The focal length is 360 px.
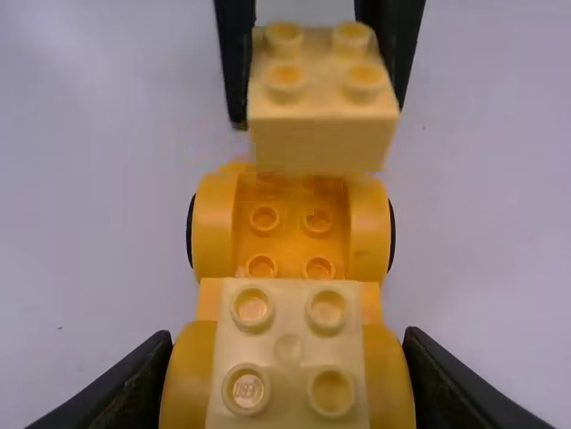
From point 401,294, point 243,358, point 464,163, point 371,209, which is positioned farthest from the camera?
point 464,163

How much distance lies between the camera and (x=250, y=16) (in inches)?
2.91

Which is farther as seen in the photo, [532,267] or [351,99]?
[532,267]

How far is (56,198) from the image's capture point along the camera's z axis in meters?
0.133

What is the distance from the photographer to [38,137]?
0.146m

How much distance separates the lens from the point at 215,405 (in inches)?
2.74

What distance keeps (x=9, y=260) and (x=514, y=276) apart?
0.576 ft

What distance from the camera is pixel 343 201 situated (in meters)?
0.108

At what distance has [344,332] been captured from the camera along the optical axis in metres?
0.076

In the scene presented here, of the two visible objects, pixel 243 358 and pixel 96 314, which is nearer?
pixel 243 358

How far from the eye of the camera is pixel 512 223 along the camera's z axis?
0.448 feet

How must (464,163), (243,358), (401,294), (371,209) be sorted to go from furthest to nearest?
1. (464,163)
2. (401,294)
3. (371,209)
4. (243,358)

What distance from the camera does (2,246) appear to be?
0.122 meters

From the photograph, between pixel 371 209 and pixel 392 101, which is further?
pixel 371 209

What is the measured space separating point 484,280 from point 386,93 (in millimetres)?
85

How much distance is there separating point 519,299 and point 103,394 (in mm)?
128

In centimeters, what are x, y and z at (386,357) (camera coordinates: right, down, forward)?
(2.3, 3.2, 7.9)

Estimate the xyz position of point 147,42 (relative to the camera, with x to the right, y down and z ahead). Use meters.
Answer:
(-0.070, -0.087, 0.180)

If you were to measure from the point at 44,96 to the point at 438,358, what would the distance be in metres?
0.183

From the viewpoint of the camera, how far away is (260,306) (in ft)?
0.260

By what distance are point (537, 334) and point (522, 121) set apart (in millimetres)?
100

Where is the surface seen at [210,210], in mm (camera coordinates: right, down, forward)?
(-21, -1, 99)

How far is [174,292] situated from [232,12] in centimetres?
8.4
